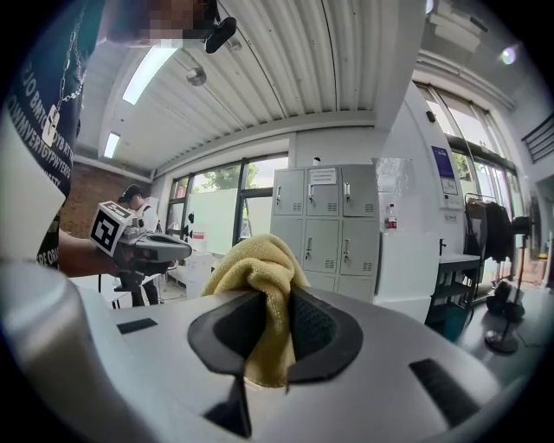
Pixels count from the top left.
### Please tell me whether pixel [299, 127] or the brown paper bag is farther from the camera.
I can't answer that: there isn't a brown paper bag in the photo.

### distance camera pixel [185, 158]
8.4 ft.

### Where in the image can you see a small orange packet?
I can't see the small orange packet here.

